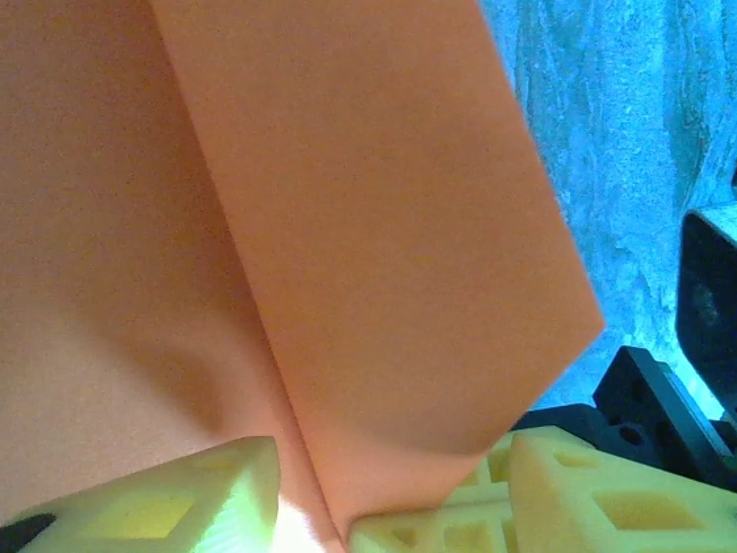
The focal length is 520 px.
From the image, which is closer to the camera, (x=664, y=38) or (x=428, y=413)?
(x=428, y=413)

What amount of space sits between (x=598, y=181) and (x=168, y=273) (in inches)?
6.24

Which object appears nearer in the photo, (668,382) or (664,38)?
(668,382)

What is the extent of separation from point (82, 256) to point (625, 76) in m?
0.182

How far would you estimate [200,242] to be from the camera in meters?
0.088

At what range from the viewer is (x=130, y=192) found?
7.8 centimetres

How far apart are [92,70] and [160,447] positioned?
0.063 meters

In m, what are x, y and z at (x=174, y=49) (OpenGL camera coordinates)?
(-0.028, 0.033, -0.074)

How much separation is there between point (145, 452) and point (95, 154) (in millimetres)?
51

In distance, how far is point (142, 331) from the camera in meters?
0.085

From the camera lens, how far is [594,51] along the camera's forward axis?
0.525 feet

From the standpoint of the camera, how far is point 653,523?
70 millimetres

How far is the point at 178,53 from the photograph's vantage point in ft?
0.244

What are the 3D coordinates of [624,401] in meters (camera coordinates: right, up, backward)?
(0.075, -0.037, -0.148)

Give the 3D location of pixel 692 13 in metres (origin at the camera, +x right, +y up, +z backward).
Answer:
(0.135, 0.109, -0.206)

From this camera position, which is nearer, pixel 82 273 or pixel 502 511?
pixel 82 273

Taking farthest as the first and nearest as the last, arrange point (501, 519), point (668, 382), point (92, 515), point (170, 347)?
point (668, 382) > point (501, 519) > point (170, 347) > point (92, 515)

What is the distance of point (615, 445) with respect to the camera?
126mm

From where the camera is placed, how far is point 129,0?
71 mm

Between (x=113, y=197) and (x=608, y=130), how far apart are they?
16.7 centimetres

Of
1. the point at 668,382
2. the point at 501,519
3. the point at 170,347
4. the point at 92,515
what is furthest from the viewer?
the point at 668,382

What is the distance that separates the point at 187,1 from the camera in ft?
0.237
